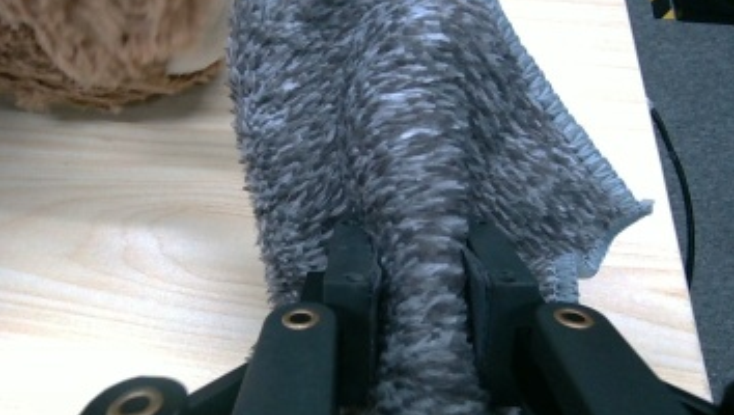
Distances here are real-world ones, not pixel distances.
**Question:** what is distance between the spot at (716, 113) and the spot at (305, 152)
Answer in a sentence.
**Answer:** Going straight from the spot at (716, 113) to the spot at (305, 152) covers 123.0 centimeters.

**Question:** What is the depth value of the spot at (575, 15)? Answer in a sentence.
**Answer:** The estimated depth of the spot at (575, 15) from the camera is 24.0 centimeters.

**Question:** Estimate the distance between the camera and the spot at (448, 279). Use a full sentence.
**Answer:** The distance from the camera to the spot at (448, 279) comes out to 7.9 centimeters.

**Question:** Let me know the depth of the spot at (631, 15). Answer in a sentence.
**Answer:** The spot at (631, 15) lies at roughly 116.3 centimeters from the camera.

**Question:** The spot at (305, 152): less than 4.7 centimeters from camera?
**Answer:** nope

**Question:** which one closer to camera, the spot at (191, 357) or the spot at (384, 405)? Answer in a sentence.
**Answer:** Of the spot at (384, 405) and the spot at (191, 357), the one nearer the lens is the spot at (384, 405).

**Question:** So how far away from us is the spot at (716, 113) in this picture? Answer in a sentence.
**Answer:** From where the picture was taken, the spot at (716, 113) is about 100.7 centimeters away.

